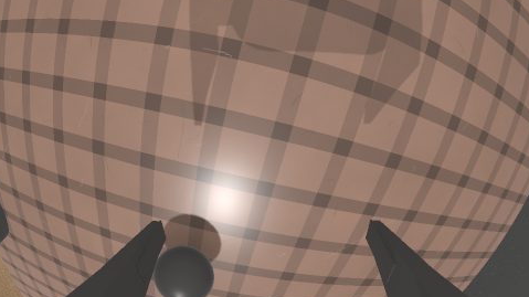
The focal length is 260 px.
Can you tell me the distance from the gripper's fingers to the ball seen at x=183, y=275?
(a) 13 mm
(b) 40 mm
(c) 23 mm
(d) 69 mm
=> (d)
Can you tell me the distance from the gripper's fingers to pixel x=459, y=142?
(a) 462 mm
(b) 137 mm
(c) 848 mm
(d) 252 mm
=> (b)
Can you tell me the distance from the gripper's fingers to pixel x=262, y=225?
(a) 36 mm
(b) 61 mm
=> (b)
